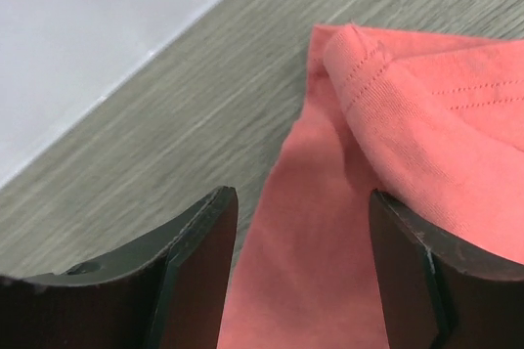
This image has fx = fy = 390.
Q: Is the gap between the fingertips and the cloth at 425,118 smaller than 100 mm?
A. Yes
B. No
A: A.
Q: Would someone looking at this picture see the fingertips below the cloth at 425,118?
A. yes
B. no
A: A.
